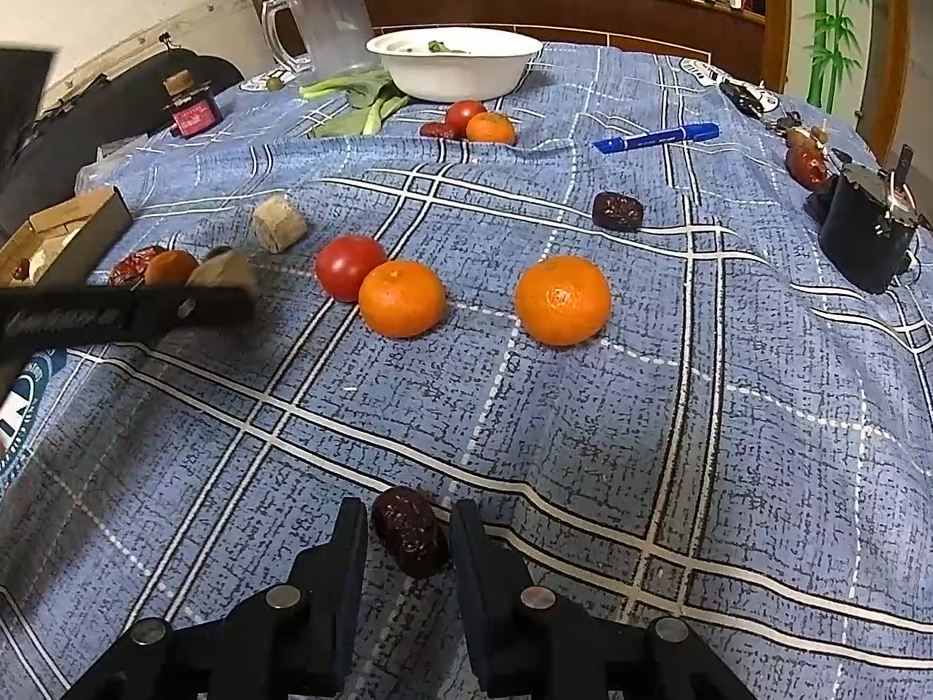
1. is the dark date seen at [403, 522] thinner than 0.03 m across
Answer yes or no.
yes
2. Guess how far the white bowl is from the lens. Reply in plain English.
The range from the camera to the white bowl is 0.277 m.
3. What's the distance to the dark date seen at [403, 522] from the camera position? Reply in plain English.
The scene depth at the dark date seen at [403, 522] is 0.111 m.
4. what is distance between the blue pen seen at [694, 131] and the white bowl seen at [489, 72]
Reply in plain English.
The segment joining the blue pen seen at [694, 131] and the white bowl seen at [489, 72] has a length of 0.165 m.
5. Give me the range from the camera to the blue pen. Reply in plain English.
By my estimate, the blue pen is 0.237 m from the camera.
